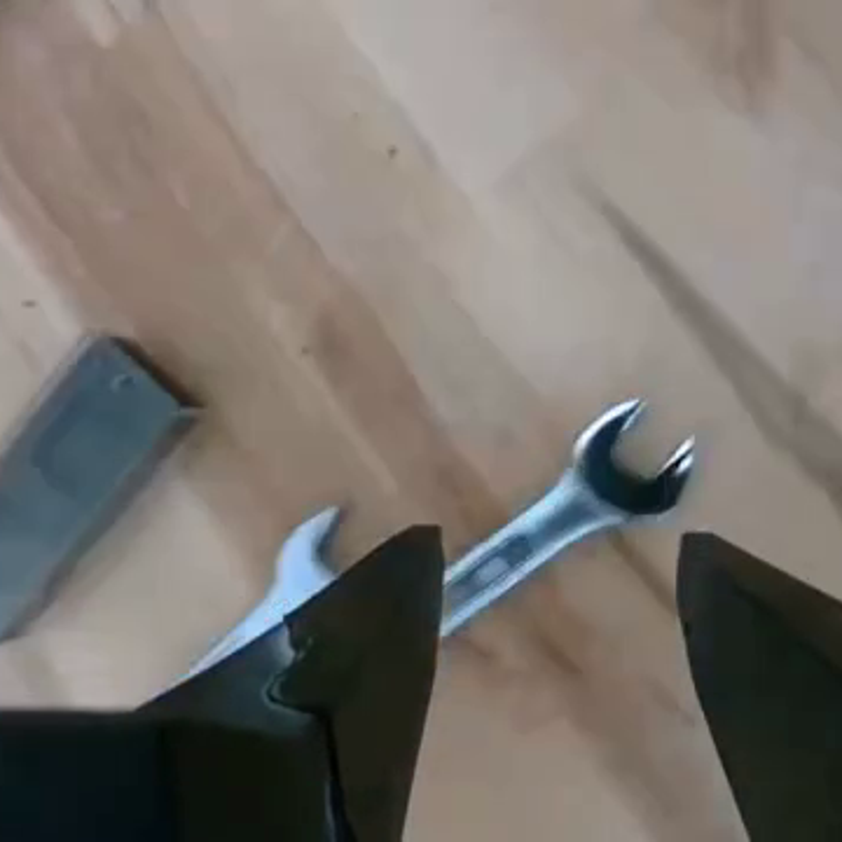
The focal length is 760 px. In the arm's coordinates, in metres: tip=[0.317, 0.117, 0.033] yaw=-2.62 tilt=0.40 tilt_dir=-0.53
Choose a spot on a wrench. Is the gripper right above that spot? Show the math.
Wrench: pixel (599, 499)
Where the gripper would land: (587, 518)
Error right in the picture ≈ 0.002 m
Error up in the picture ≈ 0.003 m
Picture right, in the arm's axes = (cos(yaw), sin(yaw)) = (cos(-2.62), sin(-2.62)) = (-0.867, -0.498)
Picture up, in the arm's axes = (-sin(yaw), cos(yaw)) = (0.498, -0.867)
Move = error right · picture right + error up · picture up = 0.002 · (-0.867, -0.498) + 0.003 · (0.498, -0.867) = (0.000, -0.004) m
Target = tip + move = (0.317, 0.117) + (0.000, -0.004) = (0.317, 0.113) m
Distance to move = √(0.000² + (-0.004)²) = 0.004 m
Lined up (within 0.02 m)? 0.004 < 0.02, so yes
